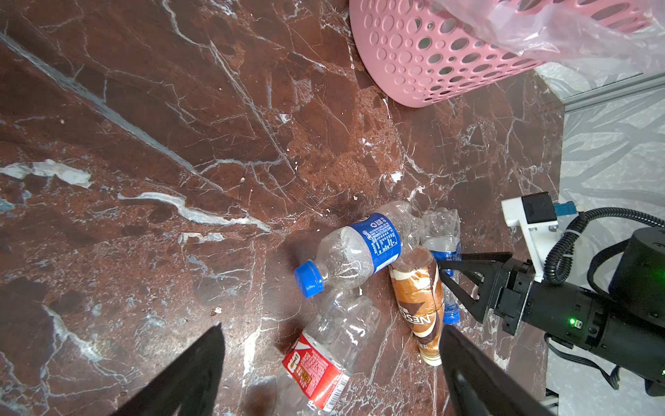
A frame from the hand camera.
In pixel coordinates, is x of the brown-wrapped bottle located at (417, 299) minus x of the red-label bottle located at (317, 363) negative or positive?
Positive.
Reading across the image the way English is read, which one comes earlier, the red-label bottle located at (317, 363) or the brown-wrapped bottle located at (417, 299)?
The red-label bottle.
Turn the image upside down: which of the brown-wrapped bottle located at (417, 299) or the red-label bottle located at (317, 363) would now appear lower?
The brown-wrapped bottle.
